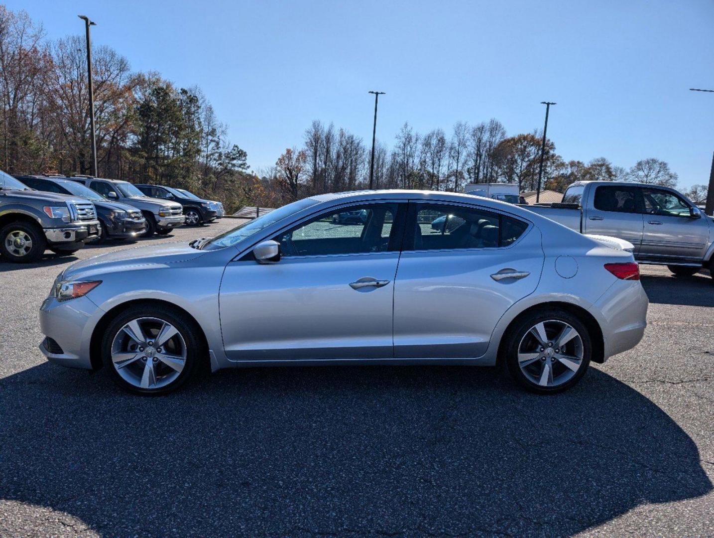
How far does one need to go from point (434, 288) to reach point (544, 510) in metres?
1.67

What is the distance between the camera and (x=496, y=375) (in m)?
4.47

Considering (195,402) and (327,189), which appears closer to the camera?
(195,402)

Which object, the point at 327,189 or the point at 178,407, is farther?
the point at 327,189

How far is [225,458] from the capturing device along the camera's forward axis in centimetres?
293

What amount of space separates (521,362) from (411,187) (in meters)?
69.9

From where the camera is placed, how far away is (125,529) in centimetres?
228

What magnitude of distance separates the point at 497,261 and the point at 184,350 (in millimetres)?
2452

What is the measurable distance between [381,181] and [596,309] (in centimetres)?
7078

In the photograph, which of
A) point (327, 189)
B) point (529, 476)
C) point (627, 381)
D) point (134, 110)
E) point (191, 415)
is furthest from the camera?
point (327, 189)

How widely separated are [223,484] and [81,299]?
1890 mm

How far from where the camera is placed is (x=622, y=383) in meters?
4.34

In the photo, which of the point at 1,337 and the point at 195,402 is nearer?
the point at 195,402

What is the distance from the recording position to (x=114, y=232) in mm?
13625

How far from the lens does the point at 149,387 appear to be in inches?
147

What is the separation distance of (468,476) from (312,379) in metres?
1.75

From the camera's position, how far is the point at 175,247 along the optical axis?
14.2 feet

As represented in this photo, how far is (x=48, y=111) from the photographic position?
4244 cm

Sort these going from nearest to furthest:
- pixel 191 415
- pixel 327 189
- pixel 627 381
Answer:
pixel 191 415
pixel 627 381
pixel 327 189

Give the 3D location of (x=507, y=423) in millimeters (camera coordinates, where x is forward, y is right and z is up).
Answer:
(3496, 1049, -1073)

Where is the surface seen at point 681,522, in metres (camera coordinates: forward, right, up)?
(2.44, 1.58, -1.23)

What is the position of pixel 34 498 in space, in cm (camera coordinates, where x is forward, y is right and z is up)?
(250, -161, -114)

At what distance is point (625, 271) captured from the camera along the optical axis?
4.00 meters
